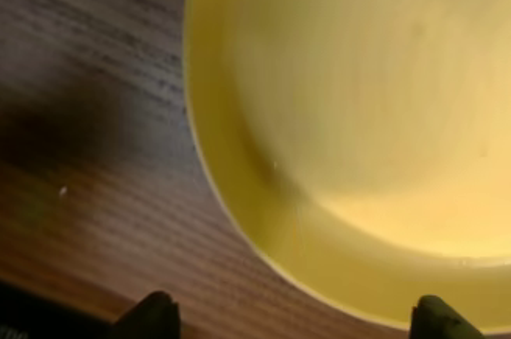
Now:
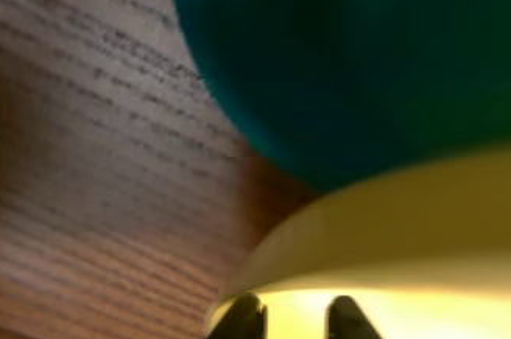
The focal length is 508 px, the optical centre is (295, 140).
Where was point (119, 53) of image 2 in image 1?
[173, 70]
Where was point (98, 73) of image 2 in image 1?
[162, 84]
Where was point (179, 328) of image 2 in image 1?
[226, 282]
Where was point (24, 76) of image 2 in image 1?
[117, 89]
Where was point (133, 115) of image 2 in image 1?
[184, 110]
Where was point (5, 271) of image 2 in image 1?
[101, 235]
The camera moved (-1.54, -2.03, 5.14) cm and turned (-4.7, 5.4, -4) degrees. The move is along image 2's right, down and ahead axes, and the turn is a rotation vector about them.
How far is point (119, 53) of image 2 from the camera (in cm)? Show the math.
Same point in image 1: (173, 70)
Lens distortion: small
Without the rotation = (173, 70) rotated by (4.7, -5.4, 4) degrees = (126, 14)
Shift in y = 14 - 53 = -39 px
Pixels from centre = 14 - 140 = -126 px
Depth = (focal length * move down - pixels from centre * move ahead) / shift = (508 * (-2.03) - (-126) * 5.14) / (-39) = (-1031.24 - (-647.64)) / (-39) = -383.6 / (-39) = 9.8 cm
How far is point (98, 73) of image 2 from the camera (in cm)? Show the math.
Same point in image 1: (162, 84)
Lens distortion: small
Without the rotation = (162, 84) rotated by (4.7, -5.4, 4) degrees = (113, 28)
Shift in y = 28 - 73 = -45 px
Pixels from centre = 28 - 140 = -112 px
Depth = (focal length * move down - pixels from centre * move ahead) / shift = (508 * (-2.03) - (-112) * 5.14) / (-45) = (-1031.24 - (-575.68)) / (-45) = -455.56 / (-45) = 10.1 cm
